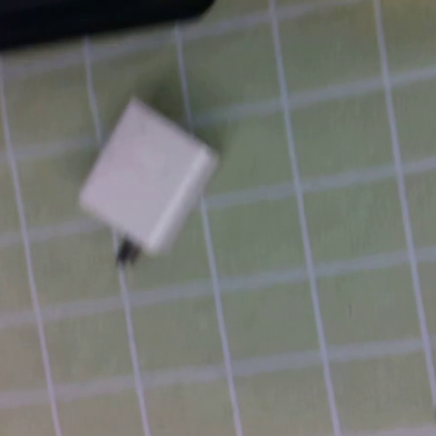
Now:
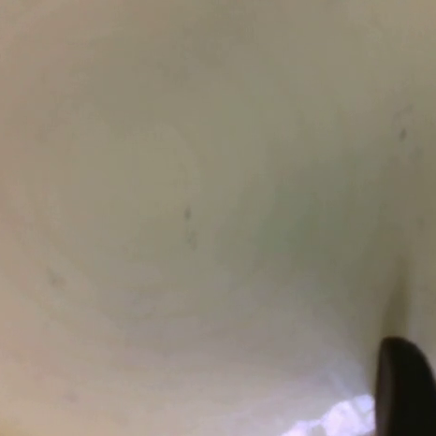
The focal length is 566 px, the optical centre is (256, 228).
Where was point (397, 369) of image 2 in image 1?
on the gripper
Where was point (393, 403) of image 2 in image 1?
on the gripper
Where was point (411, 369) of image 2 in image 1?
on the gripper
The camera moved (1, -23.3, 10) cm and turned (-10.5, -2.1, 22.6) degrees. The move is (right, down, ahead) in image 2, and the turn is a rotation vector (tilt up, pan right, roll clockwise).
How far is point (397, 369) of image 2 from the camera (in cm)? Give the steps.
Same point in image 1: it moves with the camera, so can't triangulate
Estimated depth ≈ 10.0 cm
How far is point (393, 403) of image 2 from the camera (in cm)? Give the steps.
Same point in image 1: it moves with the camera, so can't triangulate
Estimated depth ≈ 9.1 cm
